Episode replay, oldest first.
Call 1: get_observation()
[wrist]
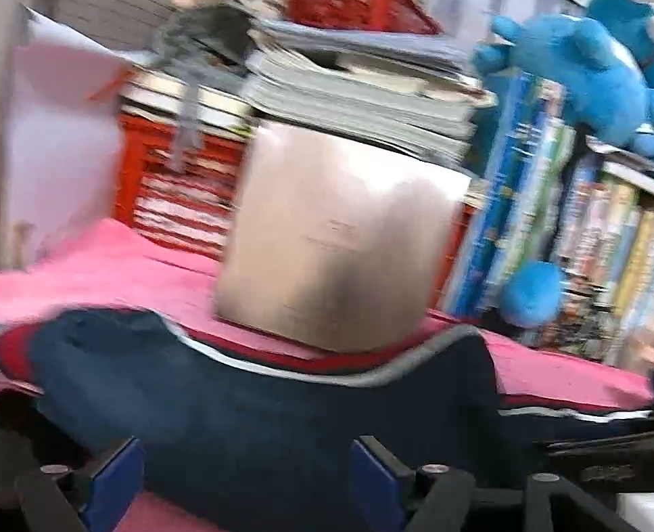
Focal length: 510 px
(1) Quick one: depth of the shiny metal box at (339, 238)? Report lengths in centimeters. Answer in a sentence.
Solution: The depth of the shiny metal box at (339, 238) is 36.5 cm.
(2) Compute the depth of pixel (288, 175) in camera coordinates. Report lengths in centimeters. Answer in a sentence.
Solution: The estimated depth of pixel (288, 175) from the camera is 36.5 cm.
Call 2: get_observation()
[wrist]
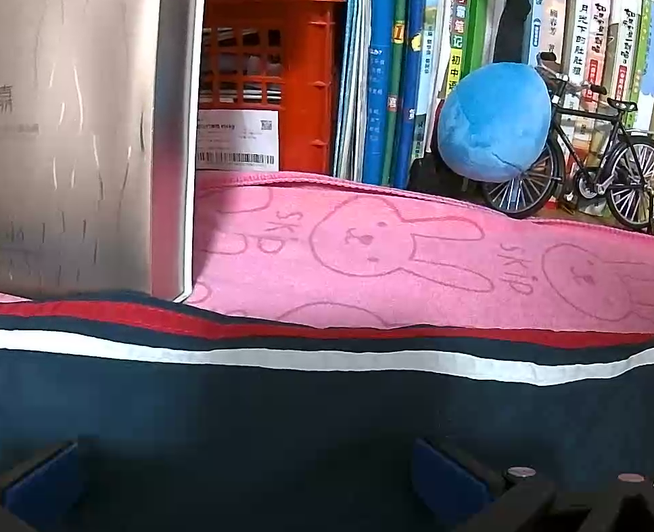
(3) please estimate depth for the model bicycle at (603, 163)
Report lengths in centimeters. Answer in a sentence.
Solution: Measured from the camera, the model bicycle at (603, 163) is 31.8 cm away.
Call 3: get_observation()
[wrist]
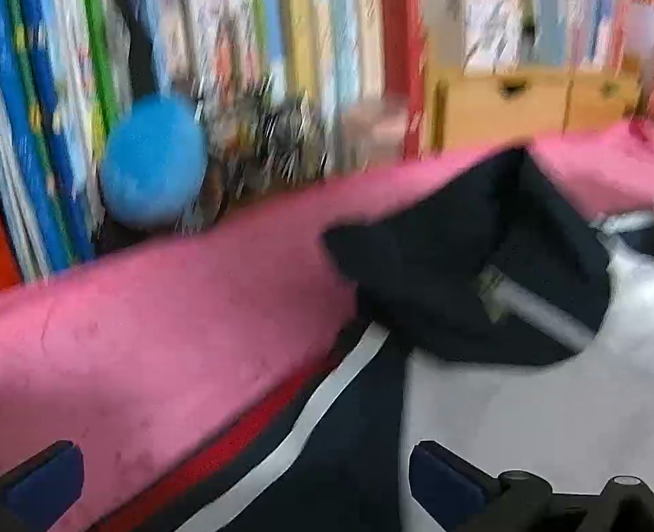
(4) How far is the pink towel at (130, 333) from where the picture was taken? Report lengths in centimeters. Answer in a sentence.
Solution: The pink towel at (130, 333) sits 25.1 cm from the camera.
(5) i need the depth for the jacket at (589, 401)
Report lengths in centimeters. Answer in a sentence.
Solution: The jacket at (589, 401) sits 20.0 cm from the camera.
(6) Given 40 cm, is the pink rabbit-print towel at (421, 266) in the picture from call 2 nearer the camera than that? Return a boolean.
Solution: true
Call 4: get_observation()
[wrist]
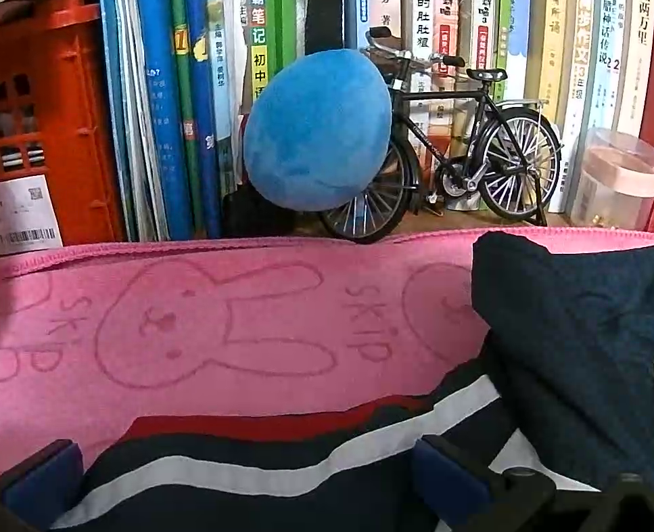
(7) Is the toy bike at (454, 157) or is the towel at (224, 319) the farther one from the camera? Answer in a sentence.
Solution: Comparing the towel at (224, 319) and the toy bike at (454, 157), the more distant object is the toy bike.
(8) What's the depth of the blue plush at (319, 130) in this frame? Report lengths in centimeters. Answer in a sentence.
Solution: Relative to the camera, the blue plush at (319, 130) sits at a depth of 20.5 cm.
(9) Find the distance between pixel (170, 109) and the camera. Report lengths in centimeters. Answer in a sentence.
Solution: Along the camera's viewing axis, pixel (170, 109) is 22.3 cm out.
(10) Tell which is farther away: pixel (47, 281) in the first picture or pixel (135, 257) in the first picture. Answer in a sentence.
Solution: For pixel (47, 281) in the first picture versus pixel (135, 257) in the first picture, the deeper object is pixel (135, 257) in the first picture.
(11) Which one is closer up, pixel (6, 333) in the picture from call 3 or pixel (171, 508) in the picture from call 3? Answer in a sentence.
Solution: Looking at pixel (6, 333) in the picture from call 3 and pixel (171, 508) in the picture from call 3, the camera sits closer to pixel (171, 508) in the picture from call 3.
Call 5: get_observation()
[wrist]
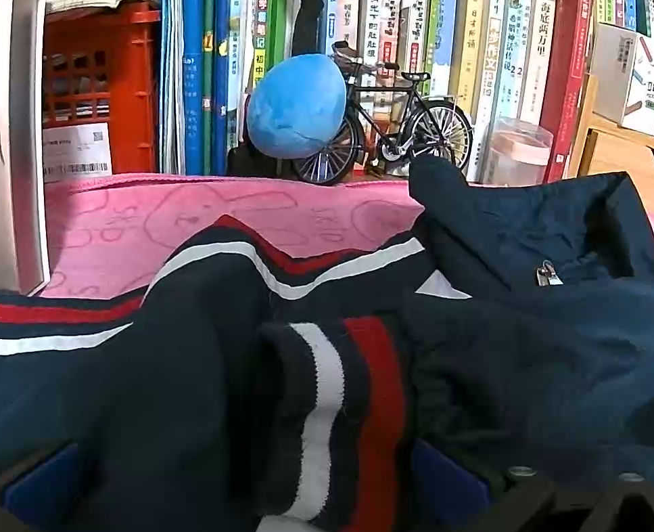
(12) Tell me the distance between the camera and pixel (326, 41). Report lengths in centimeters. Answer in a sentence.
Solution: Along the camera's viewing axis, pixel (326, 41) is 35.8 cm out.
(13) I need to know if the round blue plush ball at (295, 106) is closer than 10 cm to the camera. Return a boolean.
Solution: false
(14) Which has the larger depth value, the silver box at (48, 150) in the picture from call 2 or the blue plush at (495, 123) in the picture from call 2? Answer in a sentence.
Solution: Of the pair the silver box at (48, 150) in the picture from call 2 and the blue plush at (495, 123) in the picture from call 2, the one farther out is the blue plush.
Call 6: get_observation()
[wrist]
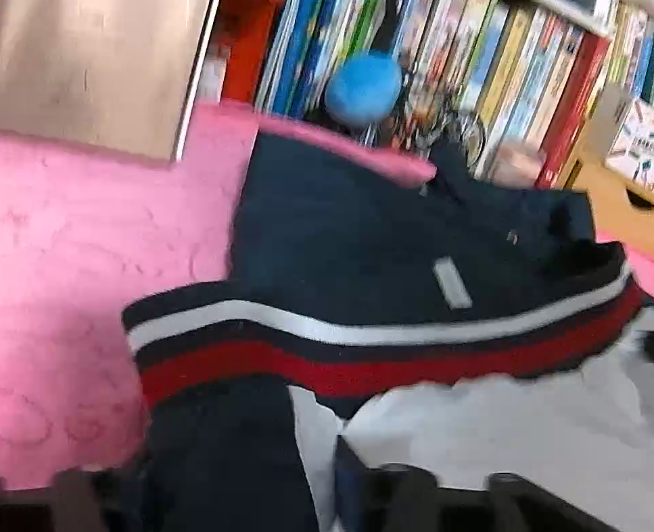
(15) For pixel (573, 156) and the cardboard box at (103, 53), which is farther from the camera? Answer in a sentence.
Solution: Between pixel (573, 156) and the cardboard box at (103, 53), the object deeper in the scene is pixel (573, 156).
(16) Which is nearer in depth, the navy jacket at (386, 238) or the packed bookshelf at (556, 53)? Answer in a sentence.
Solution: From the camera's viewpoint, the closer of the navy jacket at (386, 238) and the packed bookshelf at (556, 53) is the navy jacket.
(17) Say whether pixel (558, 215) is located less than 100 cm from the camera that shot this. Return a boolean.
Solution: true
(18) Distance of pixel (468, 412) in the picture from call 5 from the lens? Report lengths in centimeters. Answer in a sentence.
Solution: Pixel (468, 412) in the picture from call 5 appears at a camera distance of 15.3 cm.
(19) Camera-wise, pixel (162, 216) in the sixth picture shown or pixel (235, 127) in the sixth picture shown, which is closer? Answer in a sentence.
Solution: In the depth comparison of pixel (162, 216) in the sixth picture shown and pixel (235, 127) in the sixth picture shown, the closer one is pixel (162, 216) in the sixth picture shown.
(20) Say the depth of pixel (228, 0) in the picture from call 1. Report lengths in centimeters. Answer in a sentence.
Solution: The distance between the lens and pixel (228, 0) in the picture from call 1 is 52.7 cm.
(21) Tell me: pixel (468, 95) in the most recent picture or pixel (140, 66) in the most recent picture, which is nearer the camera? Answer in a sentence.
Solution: Between pixel (468, 95) in the most recent picture and pixel (140, 66) in the most recent picture, the lens is nearest to pixel (140, 66) in the most recent picture.
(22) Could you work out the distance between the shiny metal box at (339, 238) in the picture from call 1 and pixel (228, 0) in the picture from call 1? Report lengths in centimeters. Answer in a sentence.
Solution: The distance of the shiny metal box at (339, 238) in the picture from call 1 from pixel (228, 0) in the picture from call 1 is about 35.2 cm.
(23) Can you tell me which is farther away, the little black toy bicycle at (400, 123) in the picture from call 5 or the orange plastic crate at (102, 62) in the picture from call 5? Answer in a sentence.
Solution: Comparing how far the little black toy bicycle at (400, 123) in the picture from call 5 and the orange plastic crate at (102, 62) in the picture from call 5 are from the camera, the farther is the little black toy bicycle.
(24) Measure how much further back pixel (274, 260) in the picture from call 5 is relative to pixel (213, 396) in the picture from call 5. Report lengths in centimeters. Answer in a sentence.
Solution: Subtracting the depth of pixel (213, 396) in the picture from call 5 from that of pixel (274, 260) in the picture from call 5 gives 10.2 cm.
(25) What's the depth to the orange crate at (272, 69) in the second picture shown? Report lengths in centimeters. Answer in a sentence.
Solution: Measured from the camera, the orange crate at (272, 69) in the second picture shown is 28.6 cm away.
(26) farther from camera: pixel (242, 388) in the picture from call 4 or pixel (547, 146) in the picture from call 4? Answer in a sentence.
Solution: As for pixel (242, 388) in the picture from call 4 and pixel (547, 146) in the picture from call 4, the farther away is pixel (547, 146) in the picture from call 4.
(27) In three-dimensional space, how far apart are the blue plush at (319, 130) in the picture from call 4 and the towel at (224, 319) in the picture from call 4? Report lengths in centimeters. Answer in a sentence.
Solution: A straight line from the blue plush at (319, 130) in the picture from call 4 to the towel at (224, 319) in the picture from call 4 would be 8.7 cm long.
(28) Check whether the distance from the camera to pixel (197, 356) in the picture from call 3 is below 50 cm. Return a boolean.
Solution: true
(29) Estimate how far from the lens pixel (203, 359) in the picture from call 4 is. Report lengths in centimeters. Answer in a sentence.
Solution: Pixel (203, 359) in the picture from call 4 lies at roughly 18.6 cm from the camera.
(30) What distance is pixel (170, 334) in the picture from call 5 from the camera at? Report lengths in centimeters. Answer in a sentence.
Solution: Seen from the camera, pixel (170, 334) in the picture from call 5 lies at a depth of 14.2 cm.
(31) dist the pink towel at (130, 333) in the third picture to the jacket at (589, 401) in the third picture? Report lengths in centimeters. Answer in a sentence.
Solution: distance from the pink towel at (130, 333) in the third picture to the jacket at (589, 401) in the third picture is roughly 22.9 cm
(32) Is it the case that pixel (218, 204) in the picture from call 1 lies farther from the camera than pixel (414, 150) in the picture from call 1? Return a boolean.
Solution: true
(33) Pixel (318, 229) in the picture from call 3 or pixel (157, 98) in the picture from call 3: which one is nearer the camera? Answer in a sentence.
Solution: Between pixel (318, 229) in the picture from call 3 and pixel (157, 98) in the picture from call 3, the one more in the foreground is pixel (157, 98) in the picture from call 3.
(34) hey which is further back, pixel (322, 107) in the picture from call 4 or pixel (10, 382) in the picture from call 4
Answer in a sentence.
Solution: Of the two, pixel (322, 107) in the picture from call 4 and pixel (10, 382) in the picture from call 4, the farther is pixel (322, 107) in the picture from call 4.
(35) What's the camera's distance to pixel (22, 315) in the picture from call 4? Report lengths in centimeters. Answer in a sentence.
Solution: The camera depth at pixel (22, 315) in the picture from call 4 is 19.5 cm.
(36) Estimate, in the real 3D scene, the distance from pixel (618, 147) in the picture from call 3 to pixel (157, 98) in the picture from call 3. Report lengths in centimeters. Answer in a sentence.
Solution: The direct distance between pixel (618, 147) in the picture from call 3 and pixel (157, 98) in the picture from call 3 works out to 54.7 cm.
